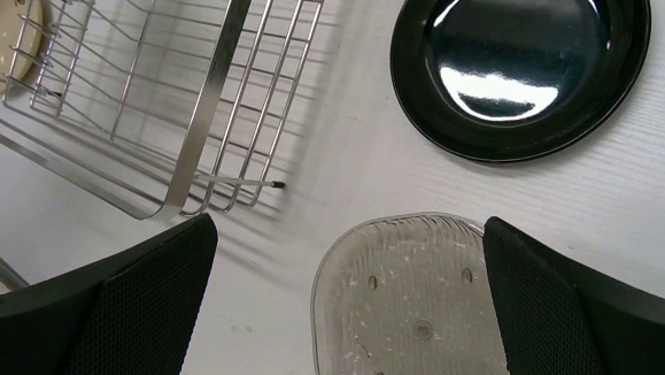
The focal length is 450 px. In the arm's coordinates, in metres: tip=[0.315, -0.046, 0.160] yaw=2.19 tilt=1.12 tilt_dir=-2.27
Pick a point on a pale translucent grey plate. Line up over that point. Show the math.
Pale translucent grey plate: at (409, 357)
Where the gripper would land: (466, 240)
Error right in the picture ≈ -0.041 m
Error up in the picture ≈ -0.074 m
Picture right, in the arm's axes = (cos(yaw), sin(yaw)) = (cos(2.19), sin(2.19)) = (-0.580, 0.814)
Picture up, in the arm's axes = (-sin(yaw), cos(yaw)) = (-0.814, -0.580)
Move = error right · picture right + error up · picture up = -0.041 · (-0.580, 0.814) + (-0.074) · (-0.814, -0.580) = (0.084, 0.010) m
Goal = tip + move = (0.315, -0.046) + (0.084, 0.010) = (0.399, -0.036) m
Length of the move = √(0.084² + 0.010²) = 0.085 m
Lined up before moving (within 0.02 m)? 0.085 ≥ 0.02, so no
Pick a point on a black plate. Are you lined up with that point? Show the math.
Black plate: at (519, 46)
Where the gripper would land: (466, 240)
Error right in the picture ≈ 0.039 m
Error up in the picture ≈ 0.116 m
Picture right, in the arm's axes = (cos(yaw), sin(yaw)) = (cos(2.19), sin(2.19)) = (-0.580, 0.814)
Picture up, in the arm's axes = (-sin(yaw), cos(yaw)) = (-0.814, -0.580)
Move = error right · picture right + error up · picture up = 0.039 · (-0.580, 0.814) + 0.116 · (-0.814, -0.580) = (-0.117, -0.036) m
Goal = tip + move = (0.315, -0.046) + (-0.117, -0.036) = (0.198, -0.082) m
Length of the move = √((-0.117)² + (-0.036)²) = 0.122 m
Lined up (within 0.02 m)? 0.122 ≥ 0.02, so no
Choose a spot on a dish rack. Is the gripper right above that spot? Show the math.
Dish rack: at (156, 100)
Where the gripper would land: (466, 240)
Error right in the picture ≈ -0.307 m
Error up in the picture ≈ 0.140 m
Picture right, in the arm's axes = (cos(yaw), sin(yaw)) = (cos(2.19), sin(2.19)) = (-0.580, 0.814)
Picture up, in the arm's axes = (-sin(yaw), cos(yaw)) = (-0.814, -0.580)
Move = error right · picture right + error up · picture up = -0.307 · (-0.580, 0.814) + 0.140 · (-0.814, -0.580) = (0.064, -0.331) m
Goal = tip + move = (0.315, -0.046) + (0.064, -0.331) = (0.379, -0.377) m
Length of the move = √(0.064² + (-0.331)²) = 0.337 m
Lined up (within 0.02 m)? 0.337 ≥ 0.02, so no
